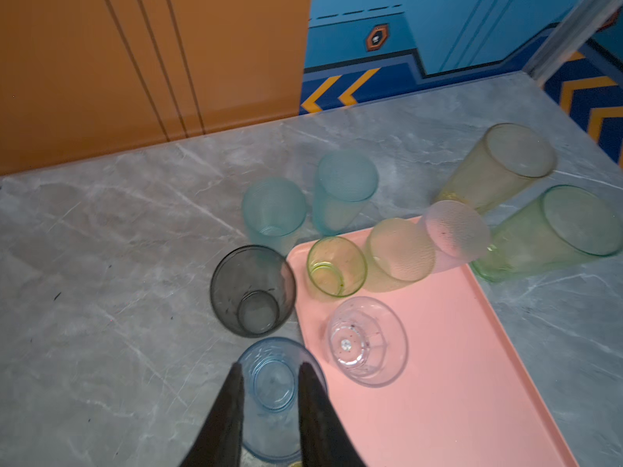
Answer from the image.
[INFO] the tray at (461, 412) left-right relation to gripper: right
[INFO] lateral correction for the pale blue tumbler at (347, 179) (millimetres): right 95
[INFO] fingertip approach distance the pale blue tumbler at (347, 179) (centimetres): 26.1
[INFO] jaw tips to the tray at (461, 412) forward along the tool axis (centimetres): 13.1
